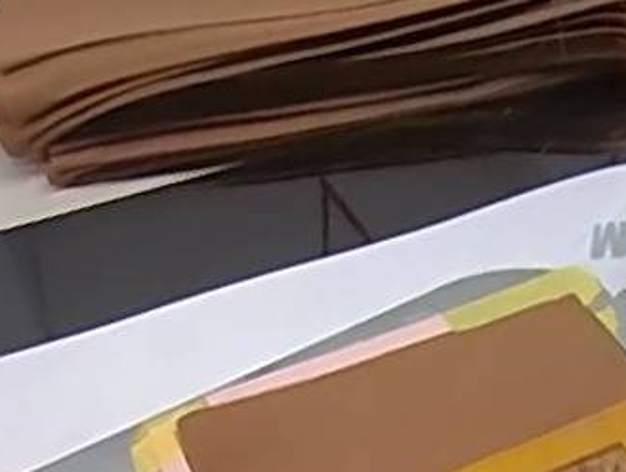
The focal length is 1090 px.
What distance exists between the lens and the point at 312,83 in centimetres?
56.6

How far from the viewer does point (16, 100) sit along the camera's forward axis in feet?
1.79

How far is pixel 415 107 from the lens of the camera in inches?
22.86

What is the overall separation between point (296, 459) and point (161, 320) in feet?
0.31

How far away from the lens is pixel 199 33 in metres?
0.55

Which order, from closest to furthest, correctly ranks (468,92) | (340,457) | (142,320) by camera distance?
(340,457) < (142,320) < (468,92)

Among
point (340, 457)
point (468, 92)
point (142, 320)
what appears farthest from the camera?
point (468, 92)

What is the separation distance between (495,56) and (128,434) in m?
0.29

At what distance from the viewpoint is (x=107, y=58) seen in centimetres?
54.5

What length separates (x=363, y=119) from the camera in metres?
0.58

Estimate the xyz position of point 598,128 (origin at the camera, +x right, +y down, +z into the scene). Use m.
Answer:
(0.161, -0.060, 0.614)

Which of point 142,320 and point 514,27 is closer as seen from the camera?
point 142,320

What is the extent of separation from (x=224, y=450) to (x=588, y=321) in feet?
0.55

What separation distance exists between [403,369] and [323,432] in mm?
46

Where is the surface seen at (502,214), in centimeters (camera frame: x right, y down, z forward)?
(9.0, -1.0, 51.7)

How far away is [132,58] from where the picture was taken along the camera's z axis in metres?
0.55

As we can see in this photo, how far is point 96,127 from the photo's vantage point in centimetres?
55.1

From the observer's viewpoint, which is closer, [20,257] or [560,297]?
[560,297]

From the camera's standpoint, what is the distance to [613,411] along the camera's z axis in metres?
0.42

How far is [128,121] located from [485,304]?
0.20 m

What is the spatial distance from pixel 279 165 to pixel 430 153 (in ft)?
0.28

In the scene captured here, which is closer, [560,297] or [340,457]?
[340,457]

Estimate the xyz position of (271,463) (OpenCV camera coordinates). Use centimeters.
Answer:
(-1.5, 8.6, 41.7)
